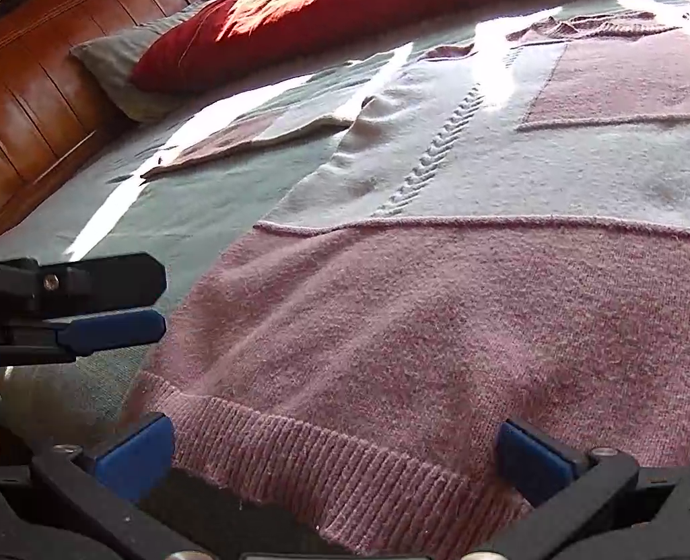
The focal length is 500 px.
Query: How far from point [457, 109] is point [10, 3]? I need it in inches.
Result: 57.4 inches
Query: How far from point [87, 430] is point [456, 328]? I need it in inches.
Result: 8.8 inches
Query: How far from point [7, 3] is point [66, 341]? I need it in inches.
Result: 57.6 inches
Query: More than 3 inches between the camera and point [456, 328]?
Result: Yep
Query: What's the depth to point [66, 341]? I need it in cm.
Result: 22.7 centimeters
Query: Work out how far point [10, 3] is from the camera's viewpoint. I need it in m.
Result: 1.068 meters
